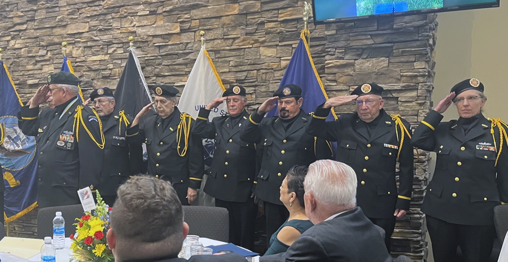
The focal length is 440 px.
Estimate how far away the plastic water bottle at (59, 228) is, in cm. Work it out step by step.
Opposite edges: (58, 211), (59, 249)
Actual size ~ 19.6 cm
Size in the image = sqrt((59 - 58)**2 + (249 - 211)**2) = 38 px
Depth = focal length * actual size / size in the image = 440 * 19.6 / 38 = 226.9 cm
